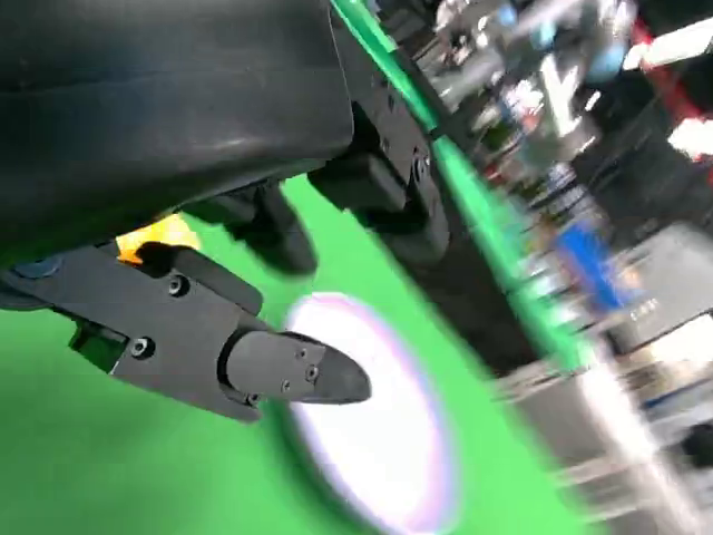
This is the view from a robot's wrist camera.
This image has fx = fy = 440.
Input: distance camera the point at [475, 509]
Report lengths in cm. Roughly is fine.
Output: approx. 42cm
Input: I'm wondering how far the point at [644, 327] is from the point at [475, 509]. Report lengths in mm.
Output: approx. 1153mm
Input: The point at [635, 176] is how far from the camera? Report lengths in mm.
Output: approx. 2233mm
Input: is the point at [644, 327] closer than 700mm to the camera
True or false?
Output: false
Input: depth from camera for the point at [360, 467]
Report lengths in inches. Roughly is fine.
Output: approx. 12in
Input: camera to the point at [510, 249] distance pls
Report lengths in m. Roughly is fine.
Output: approx. 1.11m
